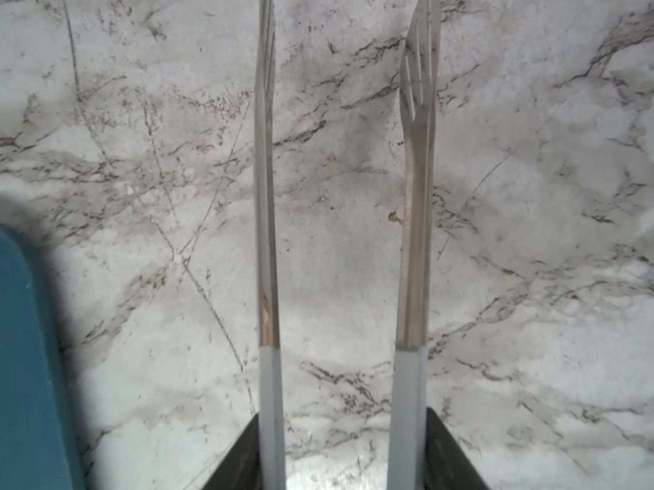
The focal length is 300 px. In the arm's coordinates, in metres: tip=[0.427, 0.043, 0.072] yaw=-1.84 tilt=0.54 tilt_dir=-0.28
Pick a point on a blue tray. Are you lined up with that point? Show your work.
Blue tray: at (2, 473)
Where the gripper would land: (343, 374)
Offset right in the image ≈ -0.171 m
Offset up in the image ≈ -0.046 m
Image right, in the arm's axes = (cos(yaw), sin(yaw)) = (cos(-1.84), sin(-1.84)) = (-0.266, -0.964)
Image up, in the arm's axes = (-sin(yaw), cos(yaw)) = (0.964, -0.266)
Move = offset right * image right + offset up * image up = -0.171 * (-0.266, -0.964) + (-0.046) * (0.964, -0.266) = (0.001, 0.177) m
Target = tip + move = (0.427, 0.043) + (0.001, 0.177) = (0.428, 0.220) m
Distance to move = sqrt(0.001^2 + 0.177^2) = 0.177 m
Lined up (within 0.02 m)? 0.177 >= 0.02, so no
